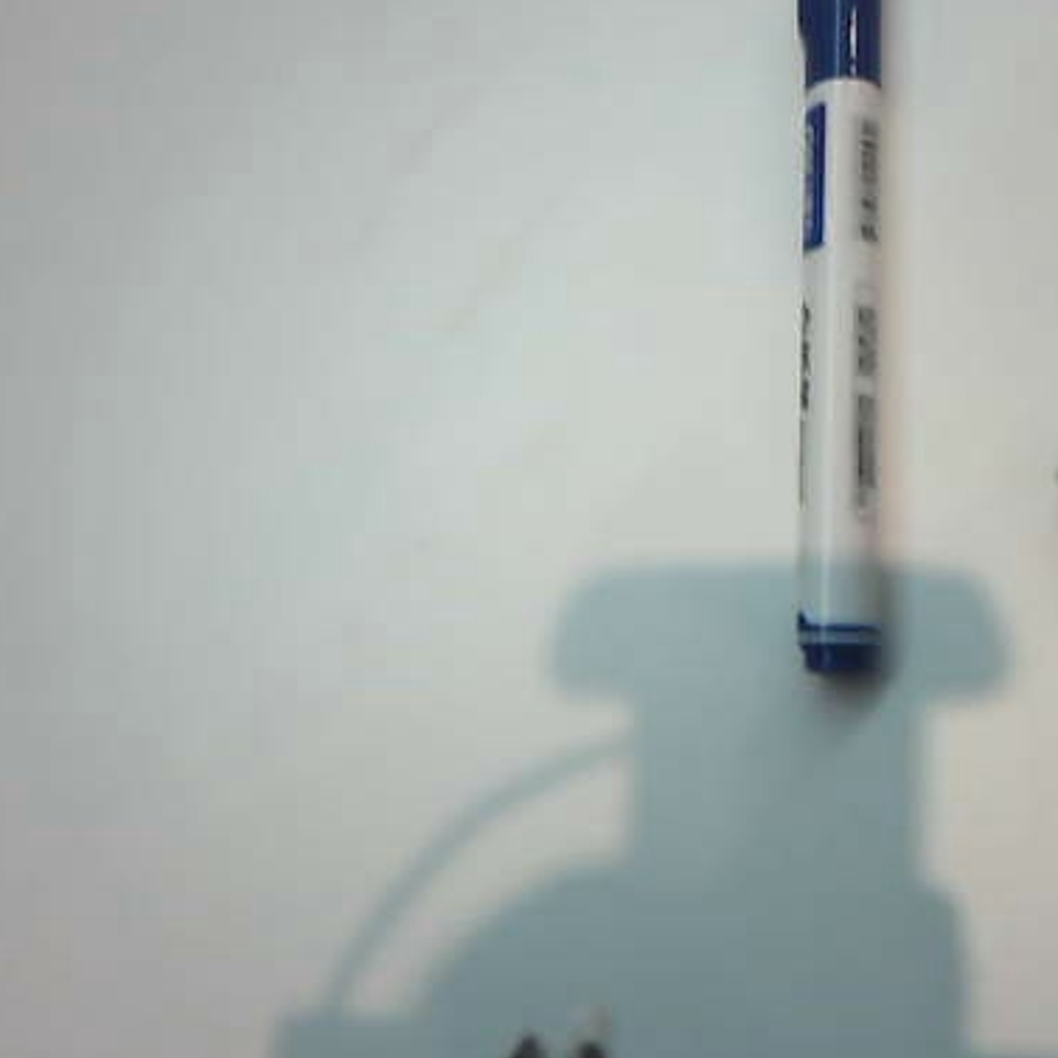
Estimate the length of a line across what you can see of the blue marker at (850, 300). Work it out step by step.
Physical size ≈ 1.4 cm
Edge pixels: (804, 300), (876, 300)
Size in the image = 876 - 804 = 72 px
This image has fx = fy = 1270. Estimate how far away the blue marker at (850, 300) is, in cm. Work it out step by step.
Distance from the camera = focal length * physical size / size in the image = 1270 * 1.4 / 72 = 24.7 cm
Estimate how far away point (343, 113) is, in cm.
28.7
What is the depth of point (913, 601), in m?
0.25
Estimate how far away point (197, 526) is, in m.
0.28
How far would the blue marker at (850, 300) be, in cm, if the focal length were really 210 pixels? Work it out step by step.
Distance from the camera = focal length * physical size / size in the image = 210 * 1.4 / 72 = 4.1 cm
